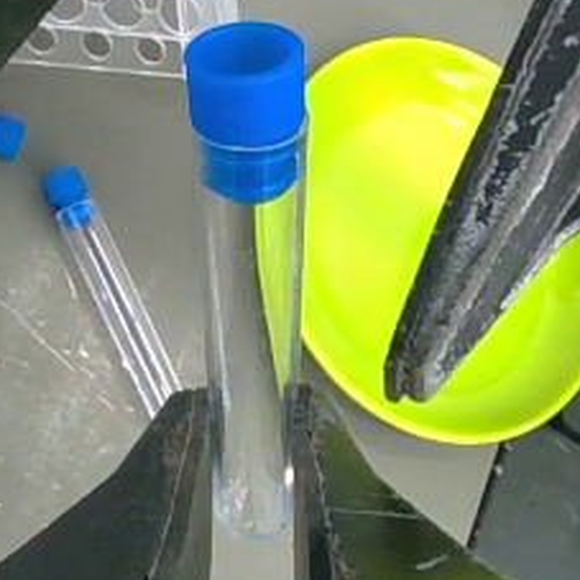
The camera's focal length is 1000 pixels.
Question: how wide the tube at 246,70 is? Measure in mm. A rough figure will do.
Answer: Roughly 11 mm.

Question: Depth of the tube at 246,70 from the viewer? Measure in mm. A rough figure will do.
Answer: 100 mm from the camera.

